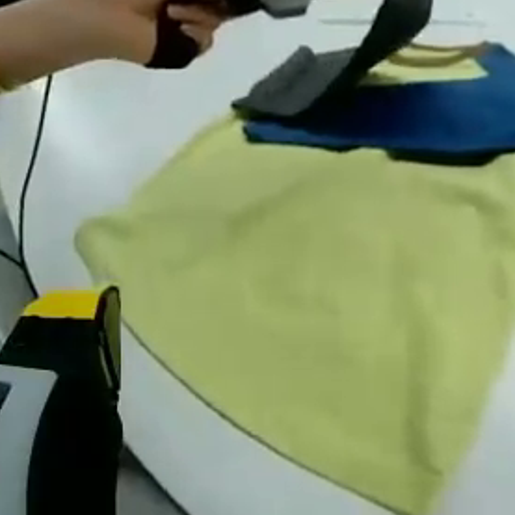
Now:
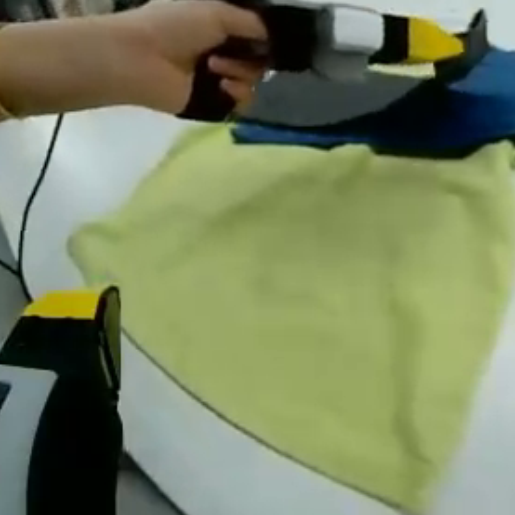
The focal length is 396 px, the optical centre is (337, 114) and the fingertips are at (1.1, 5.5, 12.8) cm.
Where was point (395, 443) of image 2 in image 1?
[404, 452]
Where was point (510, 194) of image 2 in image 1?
out of view
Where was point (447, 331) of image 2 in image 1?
[458, 341]
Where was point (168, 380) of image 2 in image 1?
[175, 381]
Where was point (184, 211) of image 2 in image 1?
[193, 209]
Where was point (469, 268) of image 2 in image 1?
[482, 278]
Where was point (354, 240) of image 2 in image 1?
[365, 245]
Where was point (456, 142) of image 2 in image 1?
[472, 150]
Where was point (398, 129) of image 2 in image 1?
[412, 133]
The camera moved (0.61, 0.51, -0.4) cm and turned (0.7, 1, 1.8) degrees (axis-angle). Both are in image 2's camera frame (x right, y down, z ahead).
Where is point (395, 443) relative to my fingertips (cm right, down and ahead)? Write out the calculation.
In image 1: (404, 452)
Lens distortion: too large to triangulate
Depth ≈ 12.9 cm
Right of the camera ≈ 2.6 cm
Down from the camera ≈ 14.6 cm
From the fingertips = (right, down, depth) - fingertips = (2.6, 14.6, 12.9) - (1.1, 5.5, 12.8) = (1.5, 9.1, 0.1) cm
If I closed now, would that point be between the fingertips? no
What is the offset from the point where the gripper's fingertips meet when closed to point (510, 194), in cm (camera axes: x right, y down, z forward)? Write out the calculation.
In image 1: out of view, so can't triangulate
Depth ≈ 22.8 cm
Right of the camera ≈ 10.8 cm
Down from the camera ≈ 5.0 cm
From the fingertips = (right, down, depth) - fingertips = (10.8, 5.0, 22.8) - (1.1, 5.5, 12.8) = (9.7, -0.5, 10.0) cm
If I closed now, would that point be between the fingertips? no
